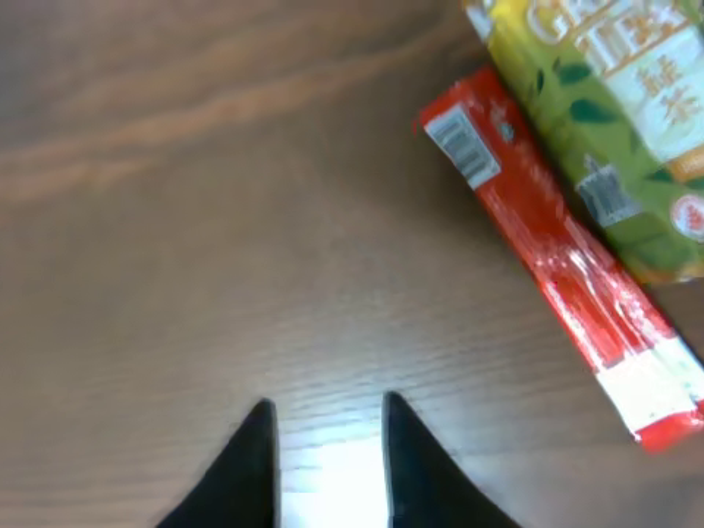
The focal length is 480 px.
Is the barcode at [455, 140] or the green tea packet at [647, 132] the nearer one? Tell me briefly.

The green tea packet, by the look of it.

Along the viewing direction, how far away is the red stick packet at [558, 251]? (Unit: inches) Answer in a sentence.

Its depth is about 7.3 inches.

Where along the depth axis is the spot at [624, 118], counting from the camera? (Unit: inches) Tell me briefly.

Around 6.2 inches.

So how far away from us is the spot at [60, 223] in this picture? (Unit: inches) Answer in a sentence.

It's roughly 9.4 inches from the lens.

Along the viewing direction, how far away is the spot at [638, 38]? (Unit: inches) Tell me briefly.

Roughly 6.1 inches.

